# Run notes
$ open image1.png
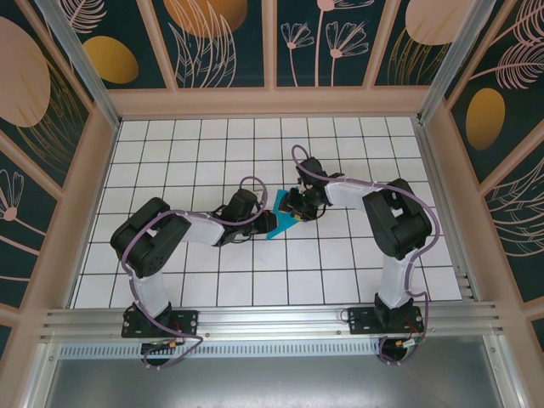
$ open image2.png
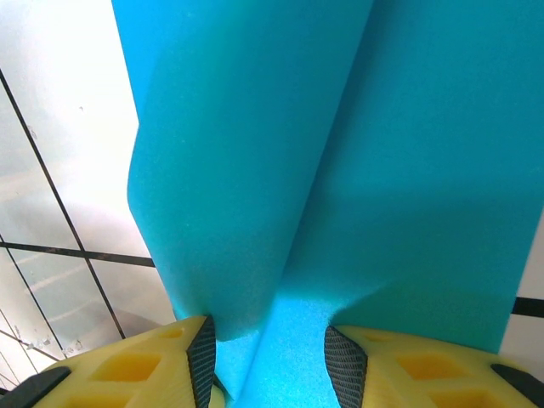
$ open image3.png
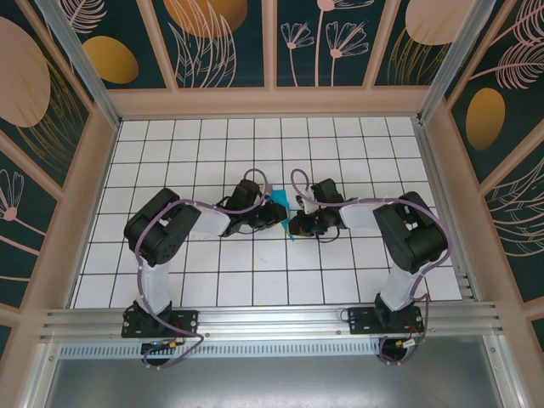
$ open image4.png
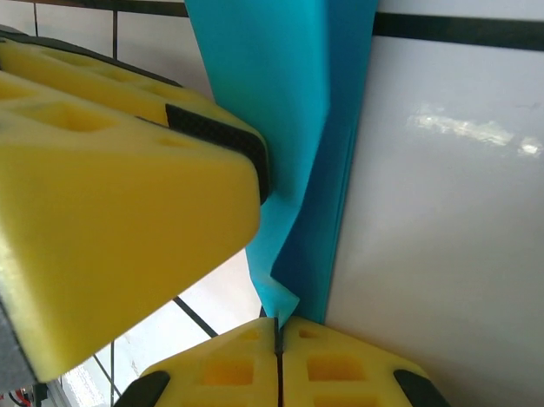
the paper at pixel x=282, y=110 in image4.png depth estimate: 6.9 centimeters
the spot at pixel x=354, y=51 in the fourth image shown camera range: 6.1 centimeters
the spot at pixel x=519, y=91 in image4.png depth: 5.2 centimeters
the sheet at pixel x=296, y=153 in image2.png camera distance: 7.1 centimeters
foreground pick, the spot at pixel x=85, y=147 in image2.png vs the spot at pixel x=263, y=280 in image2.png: the spot at pixel x=263, y=280 in image2.png
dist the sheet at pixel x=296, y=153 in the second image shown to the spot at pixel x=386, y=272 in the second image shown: 3.3 centimeters
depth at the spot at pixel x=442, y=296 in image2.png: 6.9 centimeters
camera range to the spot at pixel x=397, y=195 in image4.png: 6.8 centimeters
